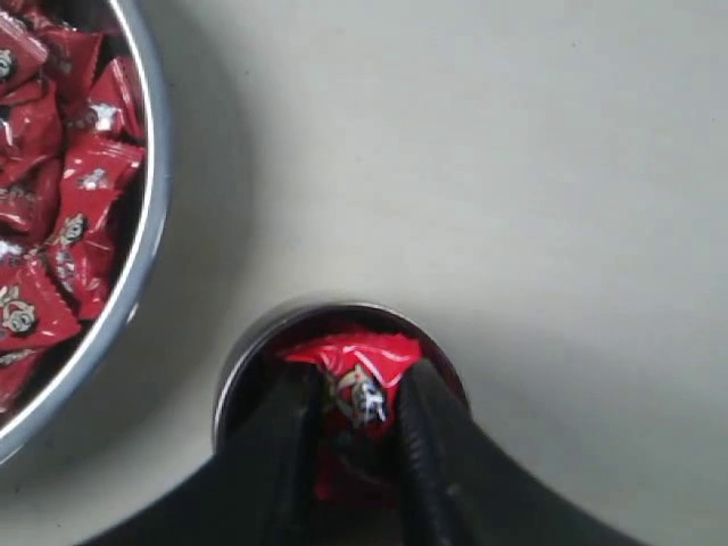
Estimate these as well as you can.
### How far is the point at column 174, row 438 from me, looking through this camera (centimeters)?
The point at column 174, row 438 sits 20.7 cm from the camera.

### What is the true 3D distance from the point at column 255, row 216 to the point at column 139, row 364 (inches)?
The distance from the point at column 255, row 216 to the point at column 139, row 364 is 2.7 in.

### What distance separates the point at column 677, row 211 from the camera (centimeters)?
The point at column 677, row 211 appears at a camera distance of 24.9 cm.

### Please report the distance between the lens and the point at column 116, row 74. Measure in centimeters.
From the viewpoint of this photo, the point at column 116, row 74 is 19.9 cm away.

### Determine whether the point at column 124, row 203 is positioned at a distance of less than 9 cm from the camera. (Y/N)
N

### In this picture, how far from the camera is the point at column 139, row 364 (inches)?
From the lens, the point at column 139, row 364 is about 8.2 in away.

